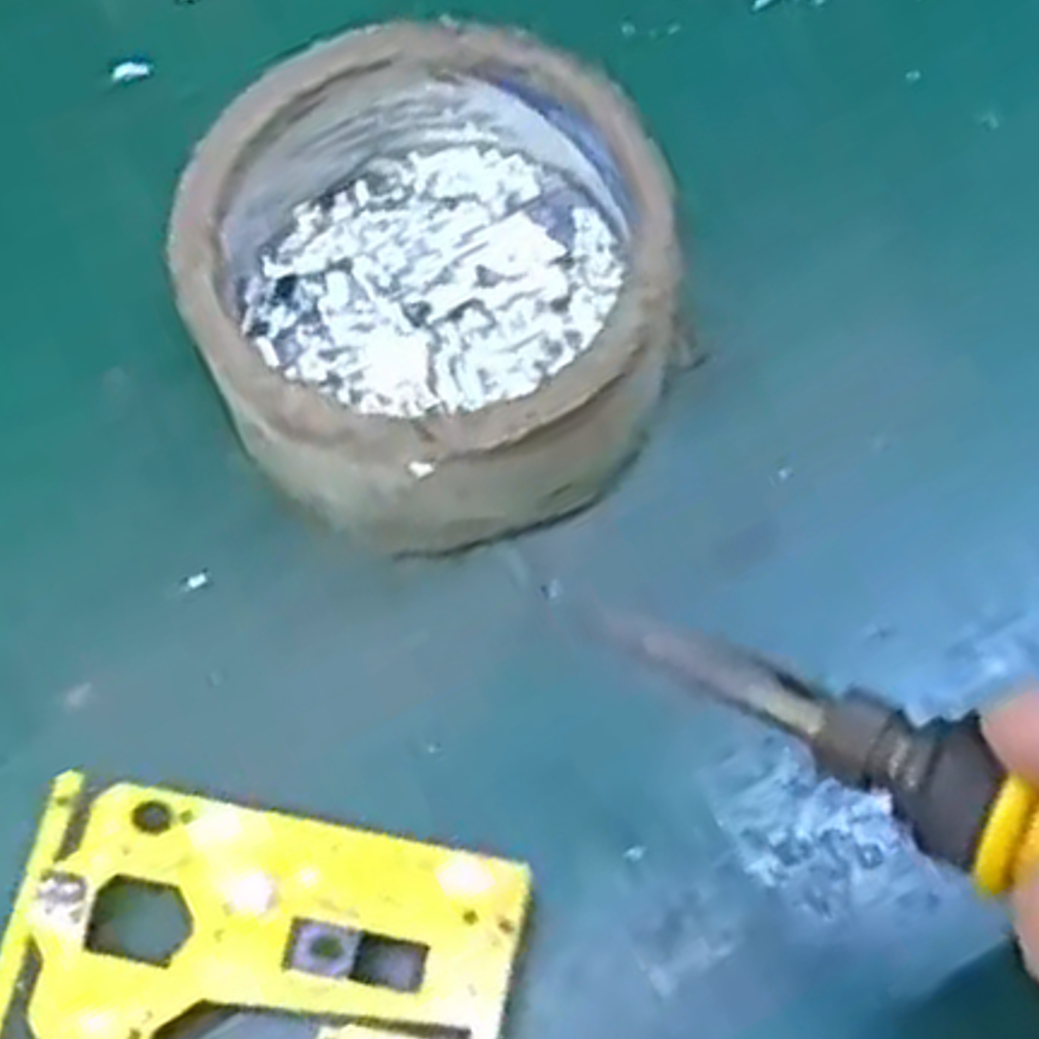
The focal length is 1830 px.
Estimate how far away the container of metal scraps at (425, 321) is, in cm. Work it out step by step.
Edges: (425, 21), (425, 556)
Actual size ≈ 9.7 cm
Size in pixels = 556 − 21 = 535 px
Distance = focal length × actual size ÷ size in pixels = 1830 × 9.7 ÷ 535 = 33.2 cm
